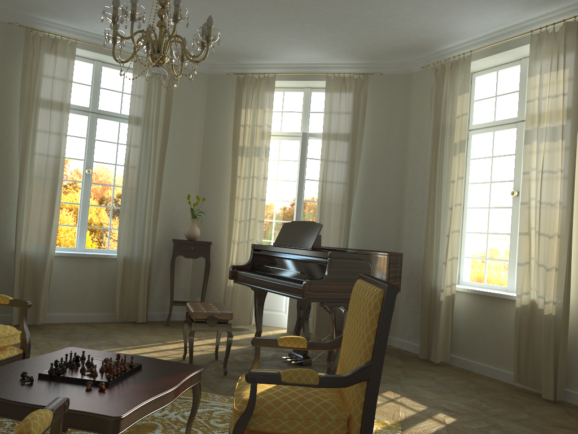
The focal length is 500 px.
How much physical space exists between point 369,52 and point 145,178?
325 centimetres

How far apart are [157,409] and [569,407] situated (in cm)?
366

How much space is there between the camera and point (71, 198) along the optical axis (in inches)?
256

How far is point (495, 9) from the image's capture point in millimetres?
4823

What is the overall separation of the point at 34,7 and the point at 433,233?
203 inches

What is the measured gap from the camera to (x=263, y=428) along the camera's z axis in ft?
6.79

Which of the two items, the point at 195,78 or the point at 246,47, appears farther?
the point at 195,78

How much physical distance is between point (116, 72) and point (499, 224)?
525 centimetres

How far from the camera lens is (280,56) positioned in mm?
6540

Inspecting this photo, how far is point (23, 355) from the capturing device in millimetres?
3240

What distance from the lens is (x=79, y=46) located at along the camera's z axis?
624 centimetres

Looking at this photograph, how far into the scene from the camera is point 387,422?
11.6 ft

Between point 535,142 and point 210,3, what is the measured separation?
352 centimetres

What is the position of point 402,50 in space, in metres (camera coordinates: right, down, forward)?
(1.37, -2.00, 6.02)

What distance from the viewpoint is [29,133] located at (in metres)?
5.81

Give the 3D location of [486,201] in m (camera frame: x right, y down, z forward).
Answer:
(2.26, -0.18, 5.71)

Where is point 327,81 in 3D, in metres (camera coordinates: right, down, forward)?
(0.50, -1.77, 6.56)

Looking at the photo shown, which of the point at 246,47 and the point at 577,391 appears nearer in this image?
the point at 577,391

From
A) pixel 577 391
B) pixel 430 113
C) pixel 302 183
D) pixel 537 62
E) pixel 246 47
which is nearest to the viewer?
pixel 577 391

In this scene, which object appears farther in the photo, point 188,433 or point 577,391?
point 577,391

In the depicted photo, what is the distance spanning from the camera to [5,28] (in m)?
5.82

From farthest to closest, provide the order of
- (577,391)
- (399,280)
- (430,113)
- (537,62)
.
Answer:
(430,113) → (399,280) → (537,62) → (577,391)

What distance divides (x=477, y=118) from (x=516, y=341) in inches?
104
